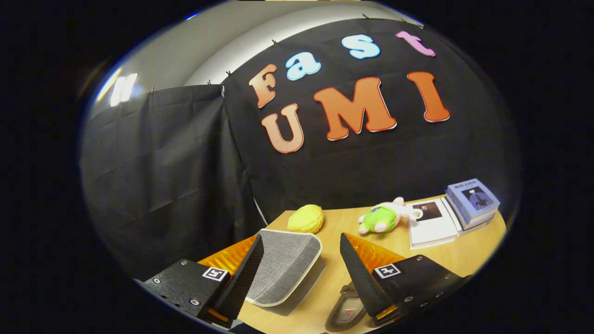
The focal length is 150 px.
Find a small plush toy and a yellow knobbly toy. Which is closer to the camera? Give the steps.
Small plush toy: pixel (380, 219), depth ≈ 42.1 cm
Yellow knobbly toy: pixel (306, 219), depth ≈ 59.5 cm
Compare the depths: 42.1 < 59.5
Answer: small plush toy
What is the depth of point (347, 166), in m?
0.790
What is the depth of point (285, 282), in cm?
23.1
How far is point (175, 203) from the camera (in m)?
0.704
